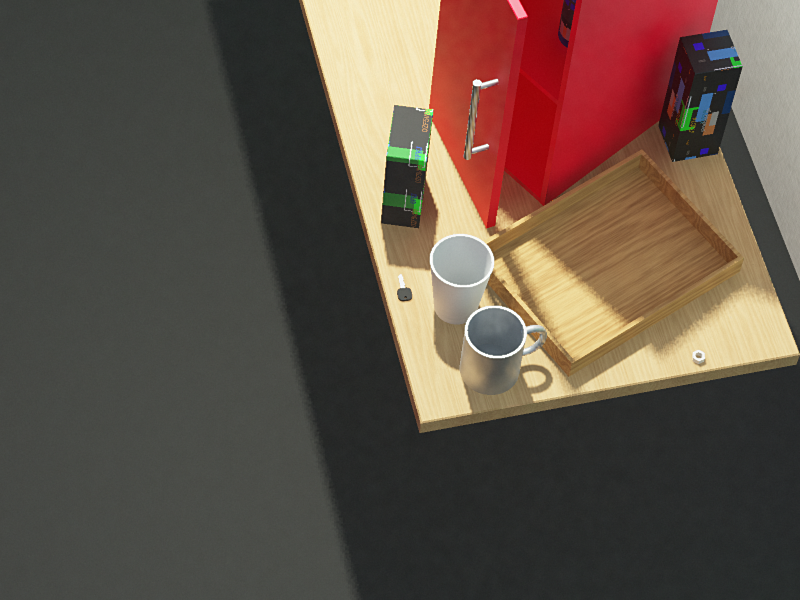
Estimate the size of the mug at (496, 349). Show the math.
Physical span ≈ 12.0 cm
Edges: (475, 390), (515, 313)
Span in the image = √((515 − 475)² + (390 − 313)²) = 87 px
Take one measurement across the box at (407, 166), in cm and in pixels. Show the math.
Physical span ≈ 5.5 cm
Edges: (386, 164), (426, 168)
Span in the image = √((426 − 386)² + (168 − 164)²) = 40 px
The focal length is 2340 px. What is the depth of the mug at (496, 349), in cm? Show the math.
Distance = focal length × physical span / span in the image = 2340 × 12.0 / 87 = 322.8 cm
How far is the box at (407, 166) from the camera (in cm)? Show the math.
Distance = focal length × physical span / span in the image = 2340 × 5.5 / 40 = 321.8 cm
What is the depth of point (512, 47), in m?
3.013
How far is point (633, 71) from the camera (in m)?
3.279
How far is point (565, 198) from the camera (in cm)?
334.9
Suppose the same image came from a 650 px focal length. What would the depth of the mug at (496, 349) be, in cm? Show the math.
Distance = focal length × physical span / span in the image = 650 × 12.0 / 87 = 89.7 cm
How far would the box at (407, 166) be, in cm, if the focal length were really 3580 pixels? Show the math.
Distance = focal length × physical span / span in the image = 3580 × 5.5 / 40 = 492.2 cm
